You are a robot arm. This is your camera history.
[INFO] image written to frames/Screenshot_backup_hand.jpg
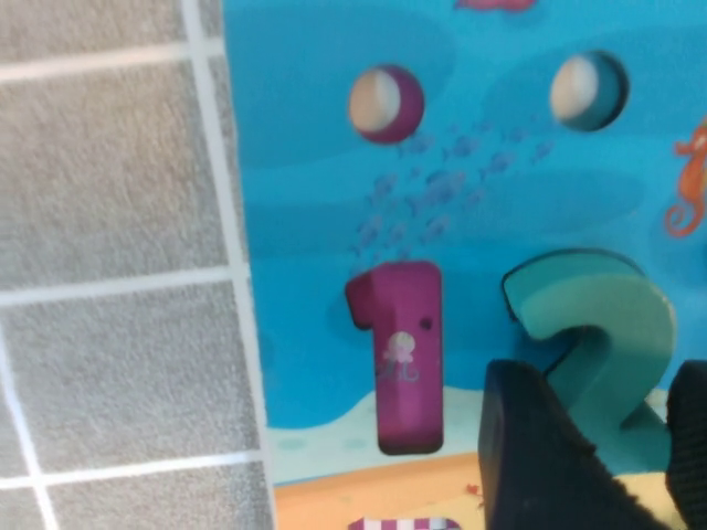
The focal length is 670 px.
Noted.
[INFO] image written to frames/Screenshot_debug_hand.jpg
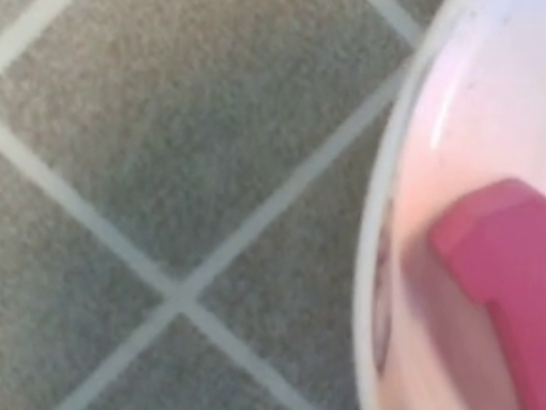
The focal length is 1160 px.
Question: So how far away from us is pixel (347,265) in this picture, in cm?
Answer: 16.0 centimeters

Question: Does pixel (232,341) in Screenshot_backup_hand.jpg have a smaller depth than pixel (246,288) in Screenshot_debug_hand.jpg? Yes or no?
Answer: Yes

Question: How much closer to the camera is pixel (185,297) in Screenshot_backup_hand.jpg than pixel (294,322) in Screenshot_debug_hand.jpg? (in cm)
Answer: 3.3 centimeters

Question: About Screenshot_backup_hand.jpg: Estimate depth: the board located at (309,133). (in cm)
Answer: 11.2 centimeters

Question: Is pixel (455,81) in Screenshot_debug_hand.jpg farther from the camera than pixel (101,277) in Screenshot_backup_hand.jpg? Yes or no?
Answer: Yes

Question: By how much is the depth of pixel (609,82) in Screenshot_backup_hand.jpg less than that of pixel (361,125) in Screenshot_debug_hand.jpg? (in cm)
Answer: 4.5 centimeters

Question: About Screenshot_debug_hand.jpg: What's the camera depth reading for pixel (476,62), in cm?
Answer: 15.0 centimeters

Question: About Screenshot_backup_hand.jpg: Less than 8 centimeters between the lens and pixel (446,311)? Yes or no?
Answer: No

